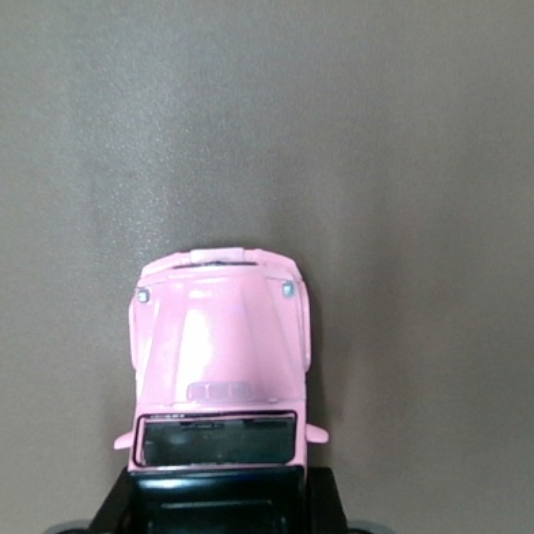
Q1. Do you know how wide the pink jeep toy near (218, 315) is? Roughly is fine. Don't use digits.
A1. five centimetres

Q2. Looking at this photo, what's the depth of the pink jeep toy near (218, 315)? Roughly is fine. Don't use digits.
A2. fourteen centimetres

